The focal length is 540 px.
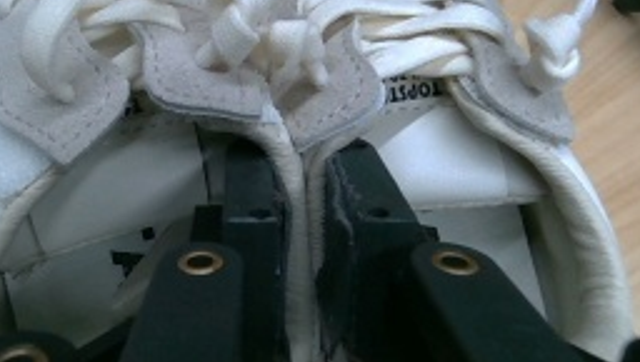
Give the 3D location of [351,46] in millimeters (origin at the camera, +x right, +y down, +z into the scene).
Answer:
(6, -25, 101)

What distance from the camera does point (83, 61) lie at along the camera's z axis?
0.276 feet

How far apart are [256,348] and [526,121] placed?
0.06 m

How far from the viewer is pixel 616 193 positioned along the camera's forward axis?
9.64 inches

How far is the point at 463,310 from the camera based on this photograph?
0.06 metres

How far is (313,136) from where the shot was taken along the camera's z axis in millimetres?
93

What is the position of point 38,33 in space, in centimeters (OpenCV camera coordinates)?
(-4.4, -2.3, 7.9)

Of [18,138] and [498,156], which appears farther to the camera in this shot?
[498,156]

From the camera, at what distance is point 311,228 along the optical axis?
3.71 inches

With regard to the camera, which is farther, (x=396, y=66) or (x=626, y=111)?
(x=626, y=111)

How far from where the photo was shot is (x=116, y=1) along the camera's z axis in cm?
9.1

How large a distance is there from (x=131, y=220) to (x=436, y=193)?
5.4cm

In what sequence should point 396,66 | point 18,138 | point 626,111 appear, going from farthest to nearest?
1. point 626,111
2. point 396,66
3. point 18,138

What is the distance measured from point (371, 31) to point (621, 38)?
0.23 meters

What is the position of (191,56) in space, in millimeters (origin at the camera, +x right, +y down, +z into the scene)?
(-22, -22, 91)

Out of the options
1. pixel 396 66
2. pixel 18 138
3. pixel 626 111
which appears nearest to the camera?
pixel 18 138

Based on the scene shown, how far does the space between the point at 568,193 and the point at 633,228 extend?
0.16 metres

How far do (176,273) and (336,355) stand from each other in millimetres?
32

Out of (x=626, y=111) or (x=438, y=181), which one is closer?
(x=438, y=181)

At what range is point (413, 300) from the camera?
71mm

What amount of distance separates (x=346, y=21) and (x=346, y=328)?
5.6 cm

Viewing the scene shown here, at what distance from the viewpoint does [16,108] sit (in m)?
0.08

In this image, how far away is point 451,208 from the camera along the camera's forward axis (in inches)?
4.18
